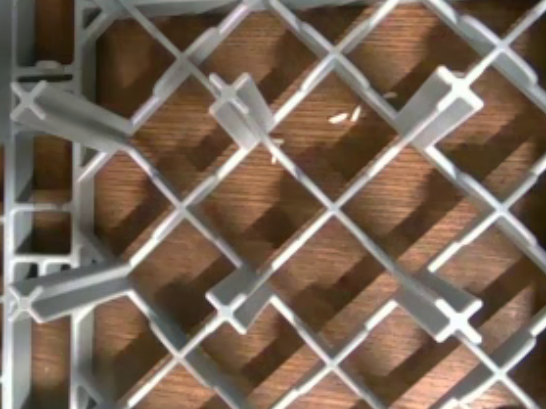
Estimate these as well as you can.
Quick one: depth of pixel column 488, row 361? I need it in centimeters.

21.7

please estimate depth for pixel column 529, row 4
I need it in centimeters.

23.8

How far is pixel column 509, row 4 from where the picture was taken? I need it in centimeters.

23.8

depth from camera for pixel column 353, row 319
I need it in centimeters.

24.6

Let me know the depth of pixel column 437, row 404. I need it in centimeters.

22.8

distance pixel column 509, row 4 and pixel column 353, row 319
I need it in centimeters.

12.6

